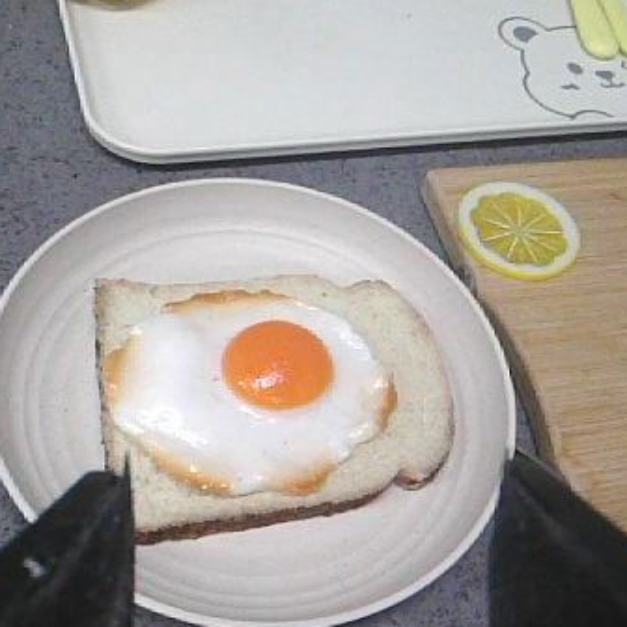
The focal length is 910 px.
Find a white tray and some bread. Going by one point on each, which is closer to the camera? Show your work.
White tray: pixel (310, 27), depth ~ 52.1 cm
Bread: pixel (409, 450), depth ~ 34.1 cm
Depths: 34.1 < 52.1
Closer to the camera: bread
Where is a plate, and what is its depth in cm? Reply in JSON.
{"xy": [321, 571], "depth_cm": 31.9}
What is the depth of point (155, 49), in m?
0.485
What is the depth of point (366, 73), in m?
0.504
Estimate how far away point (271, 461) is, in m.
0.322
